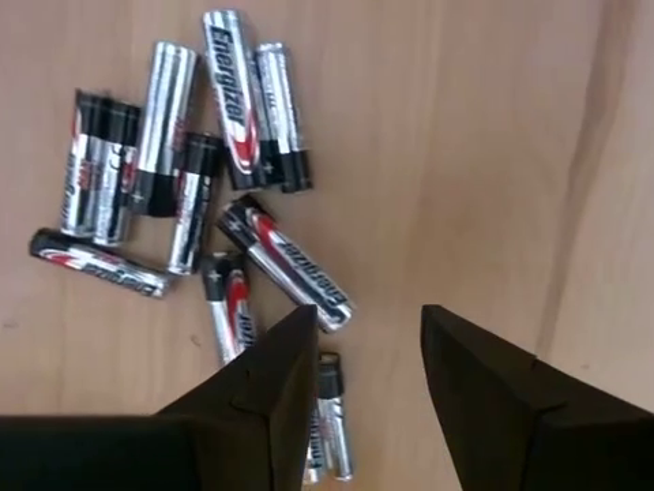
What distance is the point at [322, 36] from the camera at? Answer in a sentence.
I'd estimate 0.134 meters.
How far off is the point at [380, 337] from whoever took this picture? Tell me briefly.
Roughly 0.149 meters.
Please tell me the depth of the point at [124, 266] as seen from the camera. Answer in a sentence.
It's about 0.138 meters away.
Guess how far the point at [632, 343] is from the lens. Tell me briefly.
Depth: 0.149 meters.
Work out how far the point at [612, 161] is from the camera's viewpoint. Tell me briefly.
About 0.139 meters.
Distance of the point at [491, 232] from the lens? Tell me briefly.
Estimated at 0.143 meters.
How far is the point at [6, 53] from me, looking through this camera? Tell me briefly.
0.135 meters.
